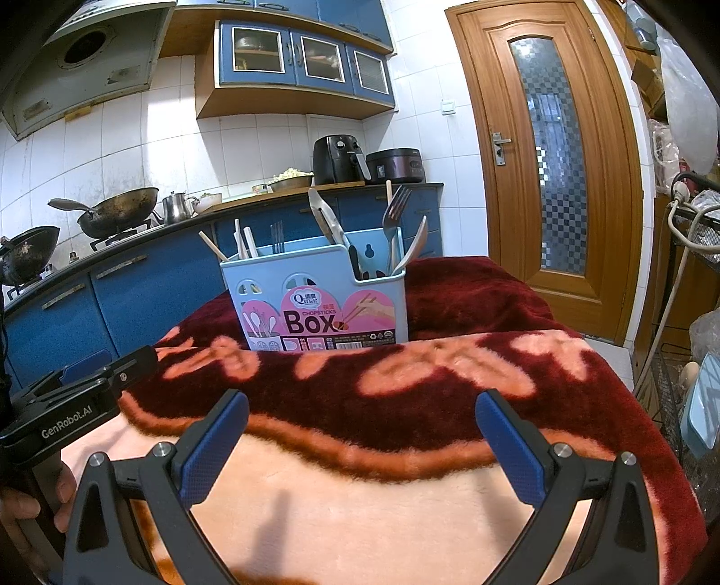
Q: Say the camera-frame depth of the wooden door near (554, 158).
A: Looks like 93.3 centimeters.
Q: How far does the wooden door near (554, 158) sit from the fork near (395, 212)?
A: About 128.6 centimeters, straight-line.
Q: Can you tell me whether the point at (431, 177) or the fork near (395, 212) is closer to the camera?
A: The fork near (395, 212) is the nearer one.
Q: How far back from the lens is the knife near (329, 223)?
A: It's about 28.4 centimeters away.
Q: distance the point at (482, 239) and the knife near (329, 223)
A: 135.8 centimeters
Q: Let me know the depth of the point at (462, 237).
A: Its depth is about 147.6 centimeters.
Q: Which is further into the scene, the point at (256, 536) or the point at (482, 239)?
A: The point at (482, 239) is farther.
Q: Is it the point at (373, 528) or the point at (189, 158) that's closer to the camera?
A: That would be the point at (373, 528).
